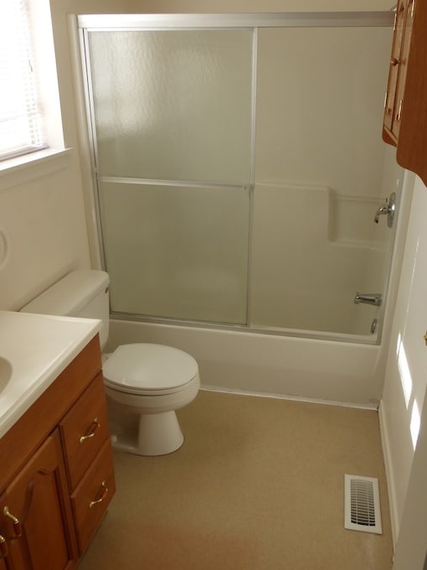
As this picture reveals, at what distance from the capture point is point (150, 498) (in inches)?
84.4

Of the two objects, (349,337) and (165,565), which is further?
(349,337)

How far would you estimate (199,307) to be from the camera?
2.88m

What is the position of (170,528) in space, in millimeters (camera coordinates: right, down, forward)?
(-165, 931, 2004)

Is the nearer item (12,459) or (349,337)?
(12,459)

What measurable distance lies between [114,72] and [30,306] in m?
1.21

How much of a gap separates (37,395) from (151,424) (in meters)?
1.02

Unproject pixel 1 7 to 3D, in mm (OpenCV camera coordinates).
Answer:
(-808, -1055, 2052)

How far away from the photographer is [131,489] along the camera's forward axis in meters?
2.19

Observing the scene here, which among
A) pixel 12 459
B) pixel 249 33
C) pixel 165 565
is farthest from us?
pixel 249 33

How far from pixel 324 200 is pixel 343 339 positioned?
728 millimetres

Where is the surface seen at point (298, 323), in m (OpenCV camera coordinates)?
(0.45, 0.21, 2.75)

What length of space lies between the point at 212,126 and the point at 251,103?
22 centimetres

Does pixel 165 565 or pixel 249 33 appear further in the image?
pixel 249 33

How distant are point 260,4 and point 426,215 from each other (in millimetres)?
1680

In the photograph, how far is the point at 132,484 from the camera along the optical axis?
2214mm

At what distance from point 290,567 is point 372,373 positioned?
109 cm

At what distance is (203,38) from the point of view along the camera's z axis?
241cm

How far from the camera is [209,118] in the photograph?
8.34 ft

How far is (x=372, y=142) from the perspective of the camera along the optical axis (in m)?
2.54

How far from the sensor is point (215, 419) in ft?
8.58

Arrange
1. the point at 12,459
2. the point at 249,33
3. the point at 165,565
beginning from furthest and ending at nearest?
the point at 249,33 > the point at 165,565 > the point at 12,459

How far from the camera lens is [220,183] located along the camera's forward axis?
262 centimetres
